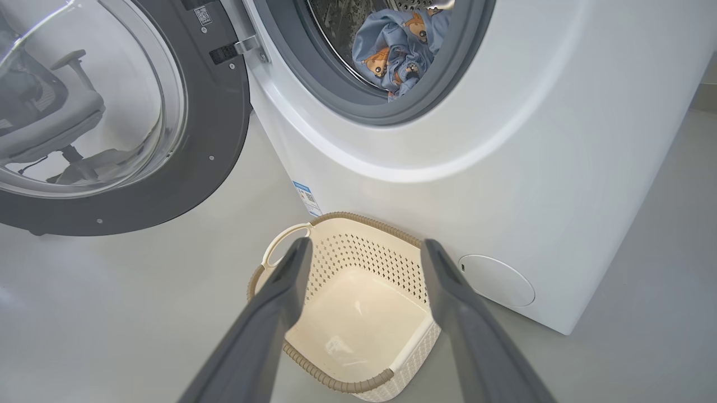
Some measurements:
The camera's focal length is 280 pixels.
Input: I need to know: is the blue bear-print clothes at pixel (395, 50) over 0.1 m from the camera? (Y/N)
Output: Y
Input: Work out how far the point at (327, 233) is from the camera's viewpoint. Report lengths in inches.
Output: That's 20.3 in.
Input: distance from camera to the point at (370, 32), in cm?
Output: I'd say 35.6 cm.
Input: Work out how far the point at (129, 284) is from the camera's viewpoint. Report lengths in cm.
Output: It's 71.0 cm away.
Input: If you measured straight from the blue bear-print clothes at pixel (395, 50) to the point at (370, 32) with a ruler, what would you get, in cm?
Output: Straight line: 4.4 cm.
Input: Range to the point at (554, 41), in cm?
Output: That's 18.0 cm.
